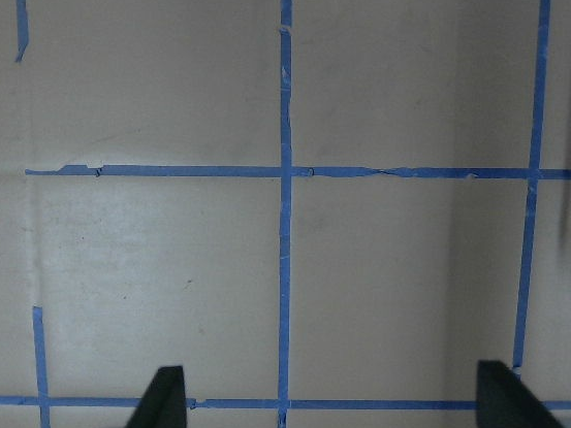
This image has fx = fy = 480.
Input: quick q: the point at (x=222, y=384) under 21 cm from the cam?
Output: No.
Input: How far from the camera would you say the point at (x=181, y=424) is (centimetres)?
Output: About 14.2 cm.
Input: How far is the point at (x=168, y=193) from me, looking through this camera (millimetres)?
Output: About 465 mm.
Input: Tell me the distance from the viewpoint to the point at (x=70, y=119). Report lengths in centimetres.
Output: About 45.4 cm.
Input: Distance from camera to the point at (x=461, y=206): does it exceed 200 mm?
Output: Yes.
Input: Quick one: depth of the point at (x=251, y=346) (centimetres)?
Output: About 49.0 cm.
